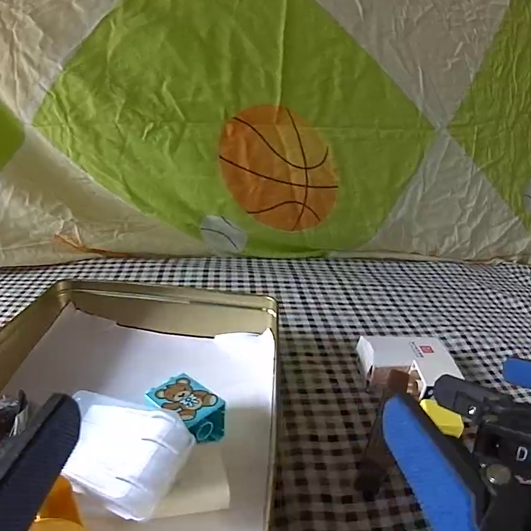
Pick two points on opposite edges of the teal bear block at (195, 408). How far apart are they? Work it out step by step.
Real size ≈ 4.7 cm
Edges: (164, 382), (224, 433)
Size in pixels = √((224 - 164)² + (433 - 382)²) = 79 px
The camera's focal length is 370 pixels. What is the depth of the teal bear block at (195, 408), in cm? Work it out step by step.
Distance = focal length · real size / size in pixels = 370 · 4.7 / 79 = 22.0 cm
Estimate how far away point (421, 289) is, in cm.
43.1
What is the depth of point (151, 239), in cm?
47.7
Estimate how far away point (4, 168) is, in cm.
39.3
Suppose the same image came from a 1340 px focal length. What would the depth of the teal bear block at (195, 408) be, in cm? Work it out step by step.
Distance = focal length · real size / size in pixels = 1340 · 4.7 / 79 = 79.7 cm
